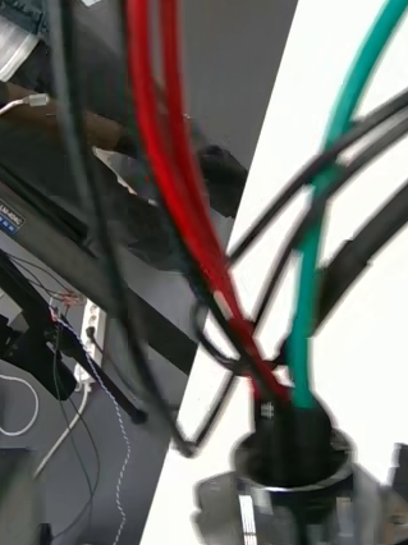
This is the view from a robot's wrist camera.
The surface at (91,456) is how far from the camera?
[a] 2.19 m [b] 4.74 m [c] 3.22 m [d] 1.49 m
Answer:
d
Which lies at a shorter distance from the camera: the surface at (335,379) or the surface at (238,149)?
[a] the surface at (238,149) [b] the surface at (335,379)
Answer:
b
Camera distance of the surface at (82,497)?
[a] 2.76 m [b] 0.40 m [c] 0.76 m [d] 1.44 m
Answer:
d
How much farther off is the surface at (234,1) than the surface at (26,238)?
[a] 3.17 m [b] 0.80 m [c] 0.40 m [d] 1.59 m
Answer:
d
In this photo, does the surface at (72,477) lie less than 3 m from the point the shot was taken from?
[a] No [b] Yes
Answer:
b
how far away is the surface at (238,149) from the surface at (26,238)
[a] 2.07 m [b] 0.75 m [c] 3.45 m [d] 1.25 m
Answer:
d
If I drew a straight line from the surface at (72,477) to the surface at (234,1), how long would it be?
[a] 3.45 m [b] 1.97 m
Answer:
b
